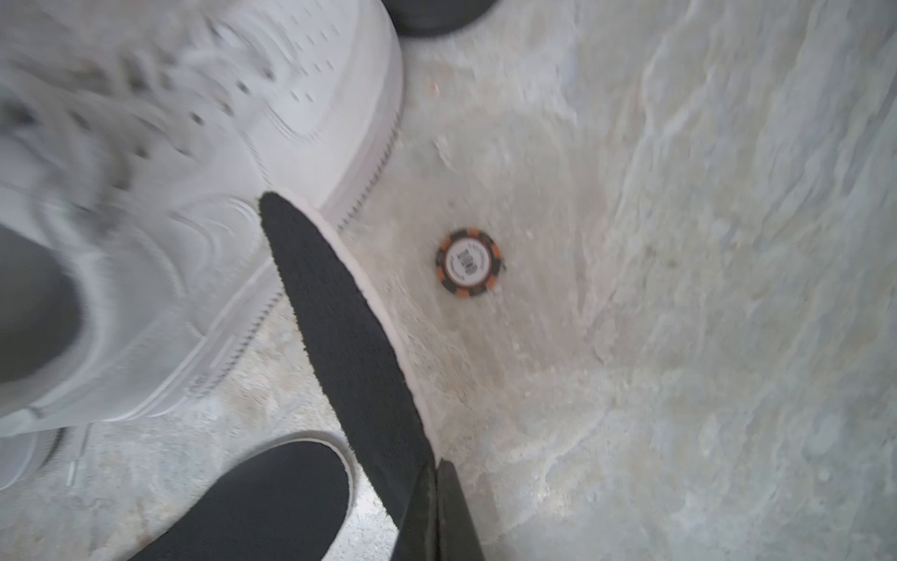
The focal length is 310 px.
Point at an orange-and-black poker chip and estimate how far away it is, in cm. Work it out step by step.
Location: (468, 255)
Edges: (463, 229), (474, 295)
Span in the image = √((474 − 463)² + (295 − 229)²) = 67 px
Physical span ≈ 3.9 cm
Distance from the camera = focal length × physical span / span in the image = 310 × 3.9 / 67 = 18.0 cm
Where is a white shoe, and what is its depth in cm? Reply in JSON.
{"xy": [138, 172], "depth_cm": 11.6}
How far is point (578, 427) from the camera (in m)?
0.18
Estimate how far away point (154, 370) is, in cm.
15.9
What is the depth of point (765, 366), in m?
0.17
